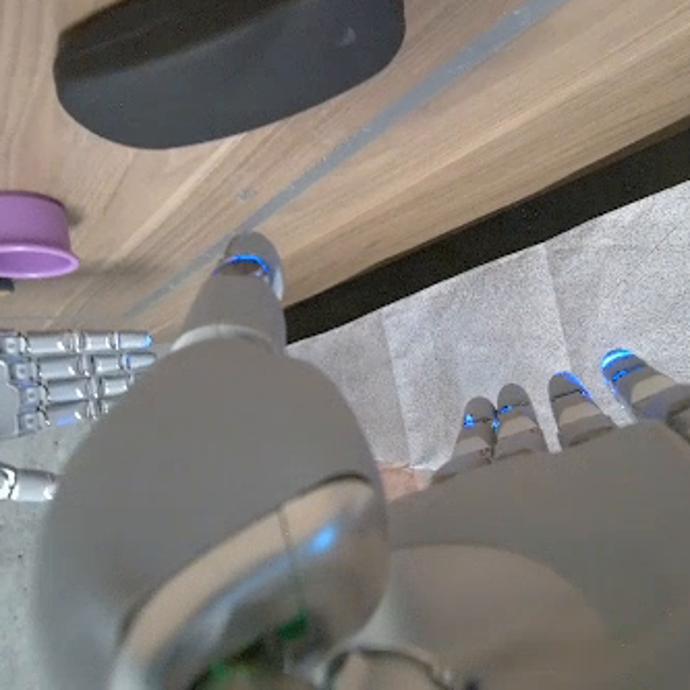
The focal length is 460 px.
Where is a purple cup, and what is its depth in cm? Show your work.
Position in the image: (23, 243)
Opposite edges: (22, 191), (22, 278)
Span in the image = 278 − 191 = 87 px
Real span ≈ 6.1 cm
Distance from the camera = focal length × real span ÷ span in the image = 460 × 6.1 ÷ 87 = 32.3 cm
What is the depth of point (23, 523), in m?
0.728
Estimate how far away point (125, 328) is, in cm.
75.0
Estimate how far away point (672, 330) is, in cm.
38.8
